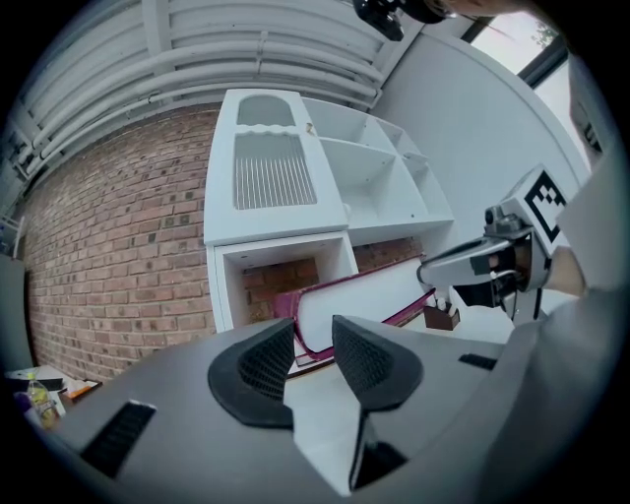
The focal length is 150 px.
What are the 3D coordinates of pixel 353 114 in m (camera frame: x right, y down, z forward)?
(0.204, -0.675, 0.580)

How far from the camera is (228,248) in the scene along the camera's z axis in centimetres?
25.3

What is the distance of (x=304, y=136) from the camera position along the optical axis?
14.47 inches

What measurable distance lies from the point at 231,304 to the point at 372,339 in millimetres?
258

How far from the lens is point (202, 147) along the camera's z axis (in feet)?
1.932

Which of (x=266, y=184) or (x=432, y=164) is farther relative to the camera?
(x=432, y=164)

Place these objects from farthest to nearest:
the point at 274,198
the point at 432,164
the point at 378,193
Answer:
the point at 432,164
the point at 378,193
the point at 274,198

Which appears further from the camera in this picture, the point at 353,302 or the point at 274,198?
the point at 274,198

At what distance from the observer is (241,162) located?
0.297 meters

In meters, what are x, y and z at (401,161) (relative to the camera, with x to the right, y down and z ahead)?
(0.382, -0.379, 0.537)

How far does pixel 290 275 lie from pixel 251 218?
0.349 metres

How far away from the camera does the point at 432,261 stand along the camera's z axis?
138 millimetres

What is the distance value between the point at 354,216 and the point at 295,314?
2.032 feet

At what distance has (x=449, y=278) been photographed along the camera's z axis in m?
0.118

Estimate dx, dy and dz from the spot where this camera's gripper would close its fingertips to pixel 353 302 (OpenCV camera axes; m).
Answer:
(0.029, -0.004, 0.017)

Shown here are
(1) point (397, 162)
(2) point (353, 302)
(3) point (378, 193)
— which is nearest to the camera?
(2) point (353, 302)

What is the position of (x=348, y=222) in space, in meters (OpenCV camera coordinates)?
(0.081, -0.058, 0.327)

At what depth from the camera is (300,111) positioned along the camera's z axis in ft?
1.318

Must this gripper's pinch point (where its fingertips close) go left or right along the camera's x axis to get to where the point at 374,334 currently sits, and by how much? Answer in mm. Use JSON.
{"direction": "right", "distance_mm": 28}

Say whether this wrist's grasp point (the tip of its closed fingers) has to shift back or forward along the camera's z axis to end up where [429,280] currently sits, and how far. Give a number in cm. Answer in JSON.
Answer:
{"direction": "forward", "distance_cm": 2.7}

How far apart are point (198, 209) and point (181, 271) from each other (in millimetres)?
260

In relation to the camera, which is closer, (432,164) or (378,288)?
(378,288)

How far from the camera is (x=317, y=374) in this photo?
0.425 metres

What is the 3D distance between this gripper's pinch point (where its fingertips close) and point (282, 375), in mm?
57

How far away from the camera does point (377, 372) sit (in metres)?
0.063

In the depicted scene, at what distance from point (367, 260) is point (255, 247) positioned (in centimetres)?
57.3

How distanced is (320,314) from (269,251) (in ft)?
0.734
